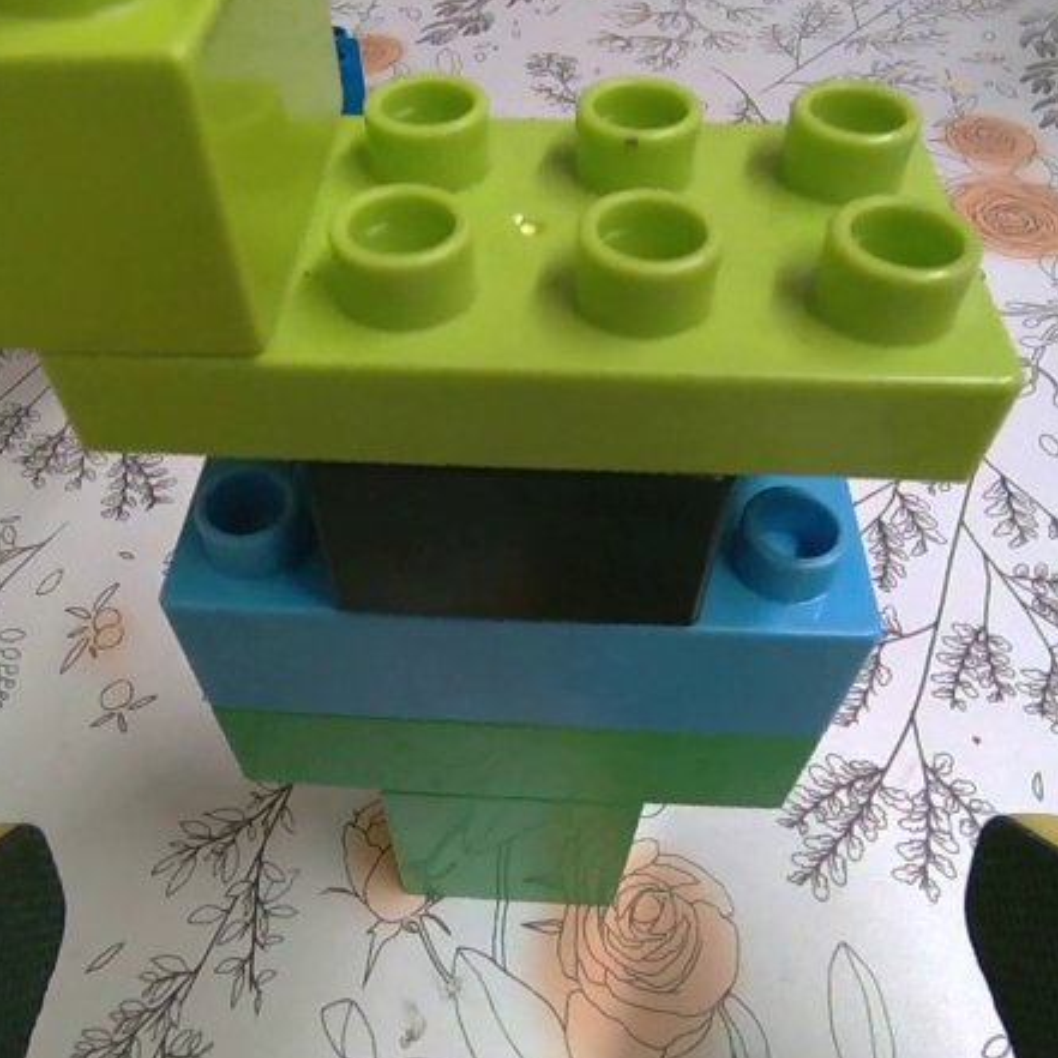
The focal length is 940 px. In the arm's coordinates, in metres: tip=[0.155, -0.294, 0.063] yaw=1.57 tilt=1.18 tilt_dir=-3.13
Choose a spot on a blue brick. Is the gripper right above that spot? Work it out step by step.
Blue brick: pixel (764, 665)
Spot straight below the gripper: (517, 999)
Offset right in the image ≈ 0.022 m
Offset up in the image ≈ 0.006 m
Image right, in the arm's axes = (cos(yaw), sin(yaw)) = (cos(1.57), sin(1.57)) = (0.001, 1.000)
Image up, in the arm's axes = (-sin(yaw), cos(yaw)) = (-1.000, 0.001)
Move = offset right * image right + offset up * image up = 0.022 * (0.001, 1.000) + 0.006 * (-1.000, 0.001) = (-0.006, 0.022) m
New position = tip + move = (0.155, -0.294) + (-0.006, 0.022) = (0.149, -0.272) m
Length of the move = sqrt((-0.006)^2 + 0.022^2) = 0.023 m
Lined up (within 0.02 m)? 0.023 >= 0.02, so no
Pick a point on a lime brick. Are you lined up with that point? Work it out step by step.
Lime brick: pixel (56, 147)
Spot straight below the gripper: (517, 999)
Offset right in the image ≈ -0.021 m
Offset up in the image ≈ 0.008 m
Image right, in the arm's axes = (cos(yaw), sin(yaw)) = (cos(1.57), sin(1.57)) = (0.001, 1.000)
Image up, in the arm's axes = (-sin(yaw), cos(yaw)) = (-1.000, 0.001)
Move = offset right * image right + offset up * image up = -0.021 * (0.001, 1.000) + 0.008 * (-1.000, 0.001) = (-0.008, -0.021) m
New position = tip + move = (0.155, -0.294) + (-0.008, -0.021) = (0.147, -0.315) m
Length of the move = sqrt((-0.008)^2 + (-0.021)^2) = 0.022 m
Lined up (within 0.02 m)? 0.022 >= 0.02, so no
